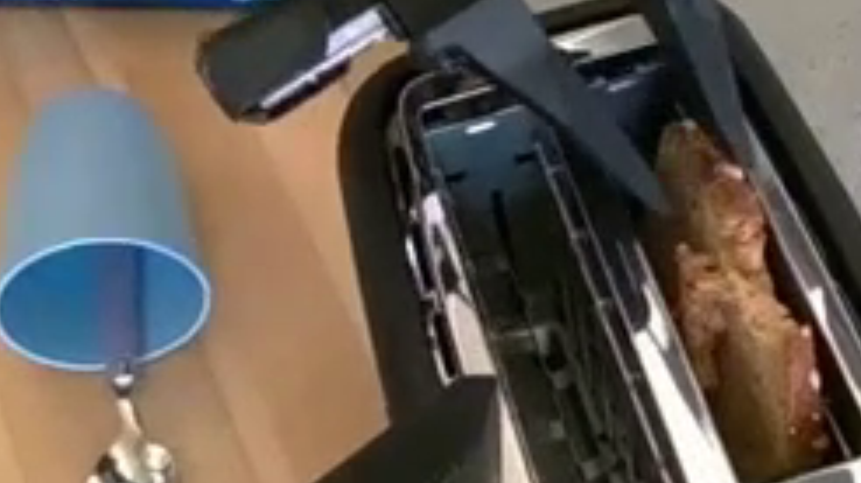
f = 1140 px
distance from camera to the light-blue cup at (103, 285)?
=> about 0.474 meters
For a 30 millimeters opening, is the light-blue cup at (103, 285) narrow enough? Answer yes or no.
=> no
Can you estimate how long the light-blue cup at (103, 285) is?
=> about 0.114 meters
